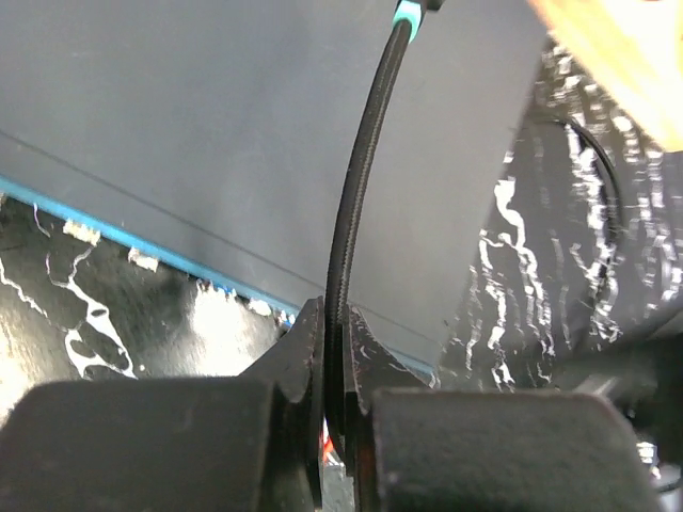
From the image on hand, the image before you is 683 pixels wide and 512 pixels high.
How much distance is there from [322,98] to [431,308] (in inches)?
5.75

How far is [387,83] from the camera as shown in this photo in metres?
0.127

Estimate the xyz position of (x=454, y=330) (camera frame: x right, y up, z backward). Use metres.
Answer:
(0.091, -0.058, -0.342)

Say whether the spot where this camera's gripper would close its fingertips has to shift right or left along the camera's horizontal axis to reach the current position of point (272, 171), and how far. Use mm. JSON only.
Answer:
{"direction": "left", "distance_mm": 35}

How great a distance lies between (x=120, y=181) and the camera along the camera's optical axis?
0.182 m

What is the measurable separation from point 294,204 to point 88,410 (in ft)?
0.641

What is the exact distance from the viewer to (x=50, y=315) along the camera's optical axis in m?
0.205

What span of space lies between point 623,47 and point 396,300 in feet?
1.157

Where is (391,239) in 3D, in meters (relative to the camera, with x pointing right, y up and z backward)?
(0.029, 0.013, -0.256)

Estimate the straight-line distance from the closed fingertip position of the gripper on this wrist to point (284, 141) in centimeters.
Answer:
11.2

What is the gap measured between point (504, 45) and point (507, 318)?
225 mm

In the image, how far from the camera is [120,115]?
181 mm

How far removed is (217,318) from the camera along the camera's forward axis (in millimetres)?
246

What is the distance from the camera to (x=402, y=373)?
0.083m

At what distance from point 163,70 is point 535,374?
0.391 metres

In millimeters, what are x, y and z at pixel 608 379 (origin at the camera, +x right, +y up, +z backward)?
(298, -134, -462)

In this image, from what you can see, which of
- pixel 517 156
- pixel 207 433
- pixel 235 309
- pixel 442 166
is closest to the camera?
pixel 207 433

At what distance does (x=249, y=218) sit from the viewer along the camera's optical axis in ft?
0.693

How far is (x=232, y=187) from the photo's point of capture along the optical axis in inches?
8.13

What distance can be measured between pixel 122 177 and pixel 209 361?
0.116m

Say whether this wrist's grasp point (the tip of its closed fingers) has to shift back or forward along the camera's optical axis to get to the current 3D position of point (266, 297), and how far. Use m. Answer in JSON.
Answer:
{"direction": "forward", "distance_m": 0.067}

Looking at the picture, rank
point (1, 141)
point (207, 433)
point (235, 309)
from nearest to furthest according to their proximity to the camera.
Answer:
point (207, 433)
point (1, 141)
point (235, 309)

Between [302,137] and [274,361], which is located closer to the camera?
[274,361]

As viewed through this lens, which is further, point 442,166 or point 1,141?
point 442,166

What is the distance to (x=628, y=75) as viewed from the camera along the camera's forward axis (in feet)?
1.382

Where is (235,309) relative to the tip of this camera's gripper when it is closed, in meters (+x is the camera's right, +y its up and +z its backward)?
(-0.063, -0.011, -0.102)

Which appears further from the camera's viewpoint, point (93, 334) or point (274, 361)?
point (93, 334)
